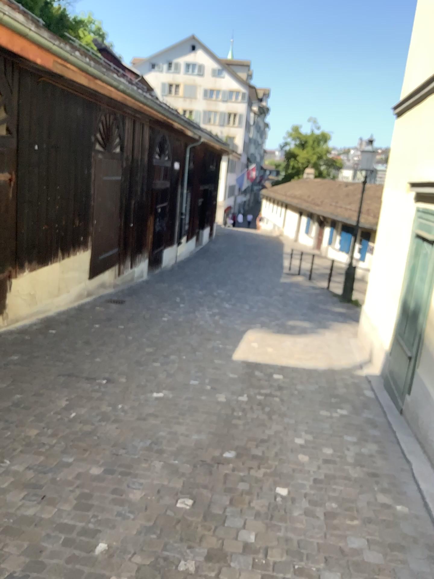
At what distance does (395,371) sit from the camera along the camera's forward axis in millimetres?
4805

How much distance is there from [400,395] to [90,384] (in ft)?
9.54

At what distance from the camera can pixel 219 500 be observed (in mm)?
2799

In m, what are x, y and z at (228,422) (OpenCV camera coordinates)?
(0.09, 1.11, 4.01)

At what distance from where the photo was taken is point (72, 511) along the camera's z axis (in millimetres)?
2564

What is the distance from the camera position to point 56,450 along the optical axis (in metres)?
3.25

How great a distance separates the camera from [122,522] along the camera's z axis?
8.21 feet

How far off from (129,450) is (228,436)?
2.61ft

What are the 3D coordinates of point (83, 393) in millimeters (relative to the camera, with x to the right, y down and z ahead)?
(-1204, 947, 4363)

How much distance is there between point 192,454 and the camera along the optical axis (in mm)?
3359

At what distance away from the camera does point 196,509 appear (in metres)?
2.69

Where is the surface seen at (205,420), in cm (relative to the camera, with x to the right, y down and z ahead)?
(-10, 110, 402)

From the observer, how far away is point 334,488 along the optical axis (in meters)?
3.06

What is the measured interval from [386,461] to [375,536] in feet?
3.30

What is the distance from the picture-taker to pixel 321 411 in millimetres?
4410
